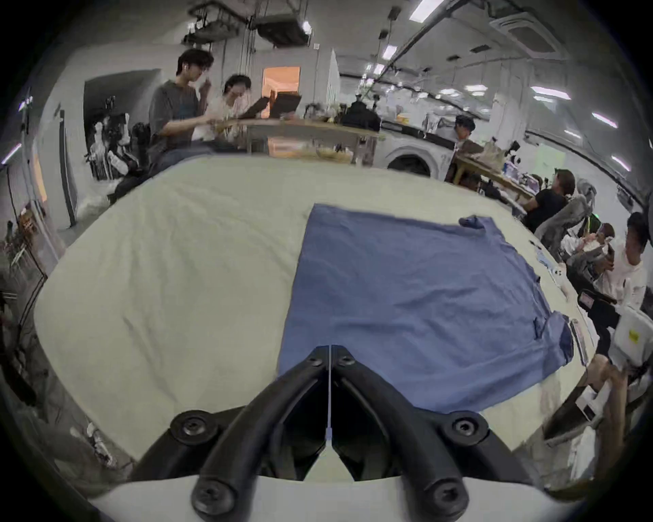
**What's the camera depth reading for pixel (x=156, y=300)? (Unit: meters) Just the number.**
0.210

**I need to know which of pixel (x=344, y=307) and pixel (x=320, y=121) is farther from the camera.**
pixel (x=320, y=121)

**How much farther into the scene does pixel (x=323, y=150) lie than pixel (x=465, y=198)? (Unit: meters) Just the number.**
0.803

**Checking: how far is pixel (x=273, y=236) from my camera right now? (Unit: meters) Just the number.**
0.343

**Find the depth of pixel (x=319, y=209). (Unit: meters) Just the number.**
0.426

